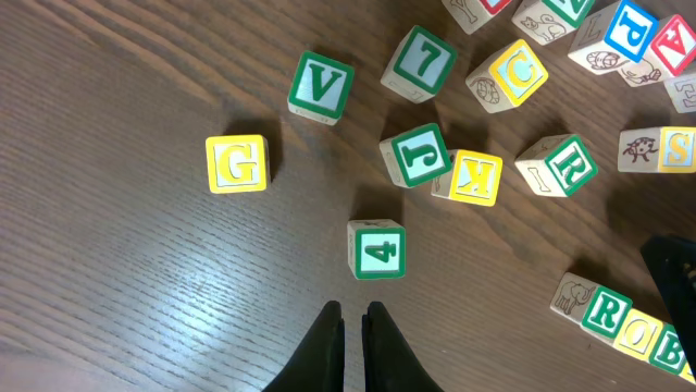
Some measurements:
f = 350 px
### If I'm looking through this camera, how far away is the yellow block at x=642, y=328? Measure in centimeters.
23.8 centimeters or so.

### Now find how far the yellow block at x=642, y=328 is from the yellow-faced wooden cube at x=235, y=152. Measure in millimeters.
Roughly 288 millimeters in a straight line.

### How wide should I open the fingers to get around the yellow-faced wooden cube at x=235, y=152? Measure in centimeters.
Roughly 3.1 centimeters.

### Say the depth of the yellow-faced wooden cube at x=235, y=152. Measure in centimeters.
Somewhere near 18.9 centimeters.

